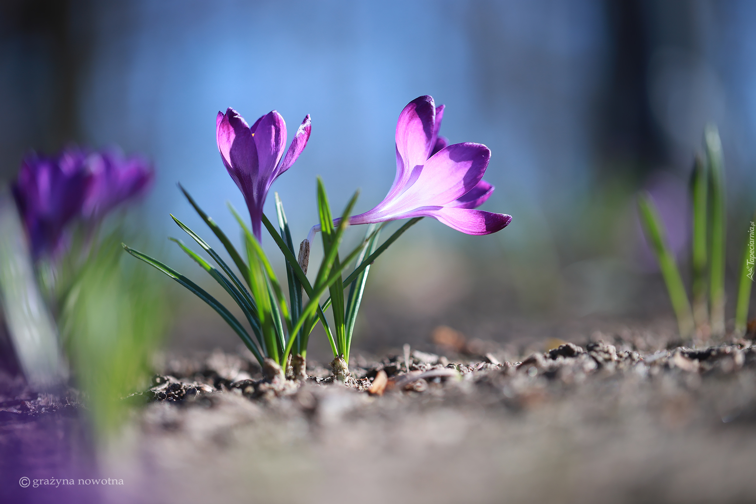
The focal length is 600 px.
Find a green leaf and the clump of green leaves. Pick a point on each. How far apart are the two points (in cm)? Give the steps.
Green leaf: pixel (717, 228), depth ≈ 25.9 cm
Clump of green leaves: pixel (266, 289), depth ≈ 18.3 cm
Offset in the image plane ≈ 18.2 cm
Depth offset = 25.9 - 18.3 = 7.6 cm
Distance = √(offset in the image plane² + depth offset²) = √(18.2² + 7.6²) = 19.7 cm
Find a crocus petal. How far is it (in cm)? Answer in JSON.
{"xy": [443, 178], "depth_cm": 18.2}
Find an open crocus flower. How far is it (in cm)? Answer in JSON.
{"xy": [435, 176], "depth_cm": 18.2}
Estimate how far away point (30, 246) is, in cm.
25.0
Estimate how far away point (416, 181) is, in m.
0.185
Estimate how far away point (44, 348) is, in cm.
22.1
